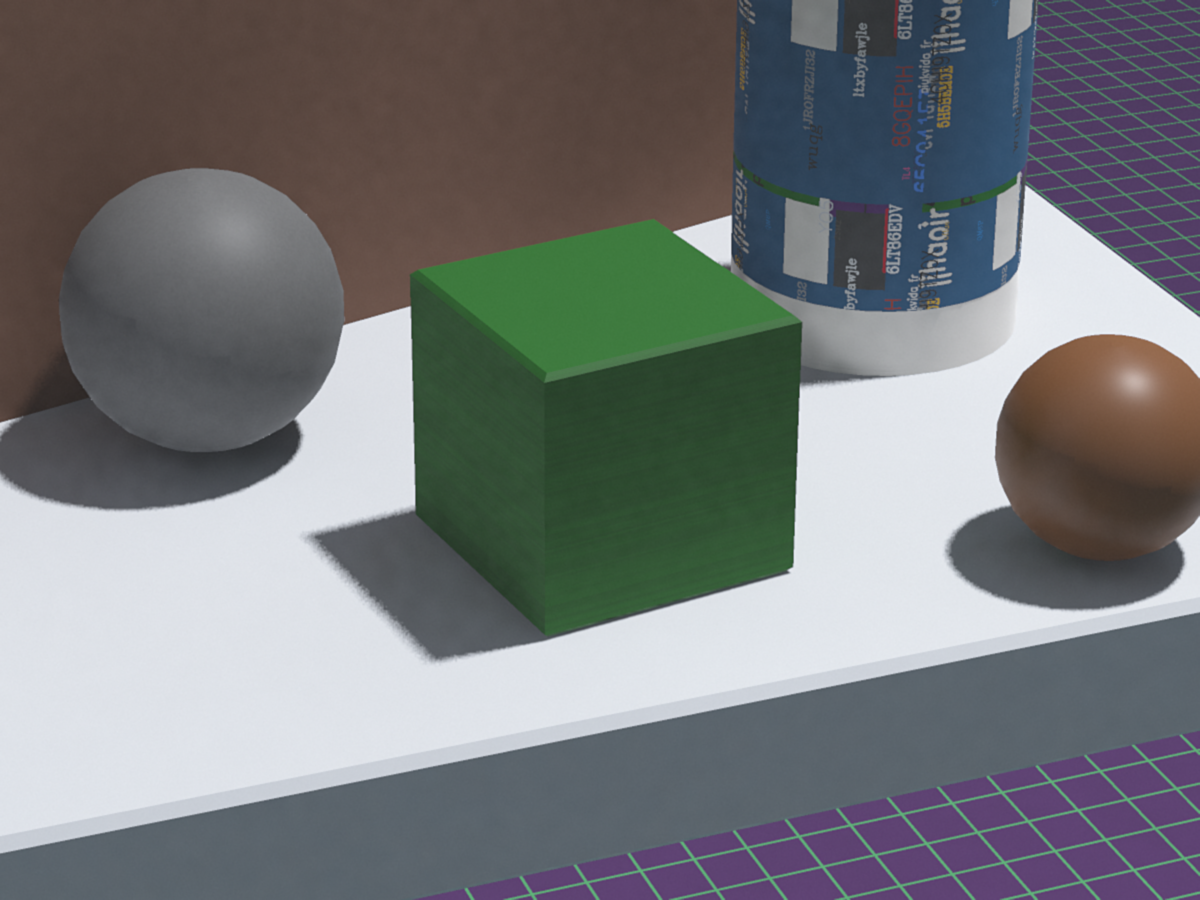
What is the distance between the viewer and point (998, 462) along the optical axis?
2.006 ft

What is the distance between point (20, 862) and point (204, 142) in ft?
0.628

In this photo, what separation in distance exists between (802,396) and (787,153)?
0.051 metres

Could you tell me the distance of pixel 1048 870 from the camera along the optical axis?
6.759 feet

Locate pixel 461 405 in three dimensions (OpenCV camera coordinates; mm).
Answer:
(-26, -8, 600)

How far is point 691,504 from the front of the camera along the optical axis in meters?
0.594

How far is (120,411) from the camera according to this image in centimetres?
63.7

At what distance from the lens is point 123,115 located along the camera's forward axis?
65.8 cm

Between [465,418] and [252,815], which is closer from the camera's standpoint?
[252,815]

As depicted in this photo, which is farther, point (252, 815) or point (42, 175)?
point (42, 175)

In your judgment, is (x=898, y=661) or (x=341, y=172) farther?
(x=341, y=172)

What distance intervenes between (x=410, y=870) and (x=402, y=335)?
17.4 centimetres

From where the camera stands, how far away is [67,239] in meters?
0.661

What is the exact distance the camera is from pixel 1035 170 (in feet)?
10.219

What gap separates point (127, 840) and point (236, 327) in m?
0.122

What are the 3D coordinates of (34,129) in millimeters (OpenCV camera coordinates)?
(-113, -64, 647)

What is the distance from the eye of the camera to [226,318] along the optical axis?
0.623 m
